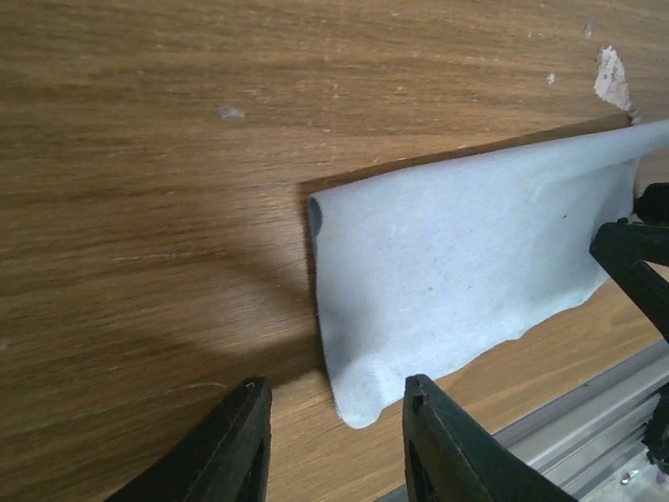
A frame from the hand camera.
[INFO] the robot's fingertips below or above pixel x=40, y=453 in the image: above
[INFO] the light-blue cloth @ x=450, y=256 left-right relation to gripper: right
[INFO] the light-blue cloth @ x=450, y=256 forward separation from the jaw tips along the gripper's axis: 30 millimetres
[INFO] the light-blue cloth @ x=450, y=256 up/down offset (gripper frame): up: 23 millimetres
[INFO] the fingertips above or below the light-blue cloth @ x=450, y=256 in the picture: below
